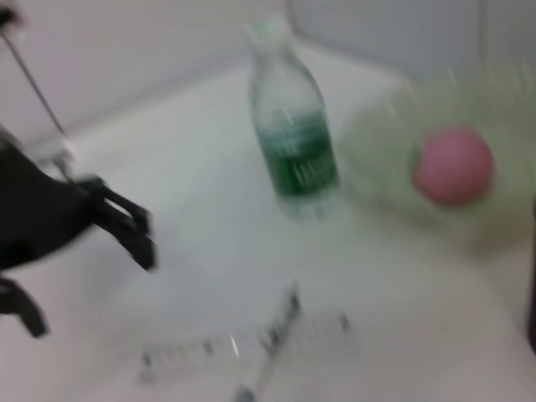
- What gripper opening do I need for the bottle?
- 59 millimetres
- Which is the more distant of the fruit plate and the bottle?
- The fruit plate
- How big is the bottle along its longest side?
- 171 millimetres
